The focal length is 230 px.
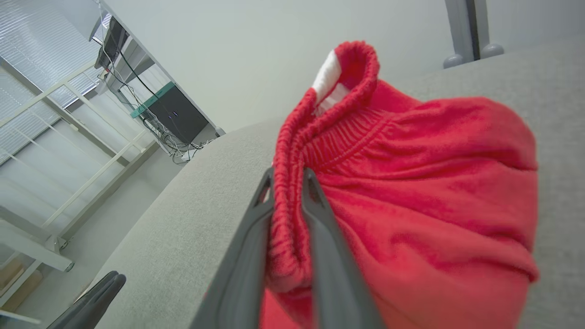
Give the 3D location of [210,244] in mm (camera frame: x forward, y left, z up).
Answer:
(258, 95, -97)

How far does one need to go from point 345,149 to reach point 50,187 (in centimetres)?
304.8

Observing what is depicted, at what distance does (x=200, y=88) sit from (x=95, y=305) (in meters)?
0.889

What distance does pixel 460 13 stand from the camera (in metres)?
0.433

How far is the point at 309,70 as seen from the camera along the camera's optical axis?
66.8 centimetres

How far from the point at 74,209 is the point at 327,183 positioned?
3.105 meters

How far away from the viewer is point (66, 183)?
2.137m

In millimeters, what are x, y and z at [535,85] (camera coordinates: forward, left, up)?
(178, -208, 64)

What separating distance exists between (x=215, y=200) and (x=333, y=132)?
0.840 ft

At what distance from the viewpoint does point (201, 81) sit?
0.904 metres

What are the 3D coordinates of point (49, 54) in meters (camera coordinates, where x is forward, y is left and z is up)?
(1.881, 2.194, 0.970)

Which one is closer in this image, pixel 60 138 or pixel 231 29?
pixel 231 29

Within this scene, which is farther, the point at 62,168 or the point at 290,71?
the point at 62,168

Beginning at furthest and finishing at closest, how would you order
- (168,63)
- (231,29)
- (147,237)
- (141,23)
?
1. (168,63)
2. (141,23)
3. (231,29)
4. (147,237)

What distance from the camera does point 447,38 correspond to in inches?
18.52

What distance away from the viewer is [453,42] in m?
0.471

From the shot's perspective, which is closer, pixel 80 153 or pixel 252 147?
pixel 252 147

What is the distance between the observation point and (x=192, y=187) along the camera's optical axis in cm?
41.7

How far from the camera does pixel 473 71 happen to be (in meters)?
0.243

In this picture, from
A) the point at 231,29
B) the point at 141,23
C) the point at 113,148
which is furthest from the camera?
the point at 113,148

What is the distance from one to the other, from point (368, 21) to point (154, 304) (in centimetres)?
64.9

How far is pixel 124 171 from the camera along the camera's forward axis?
2.394 m

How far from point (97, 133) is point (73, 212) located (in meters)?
0.853
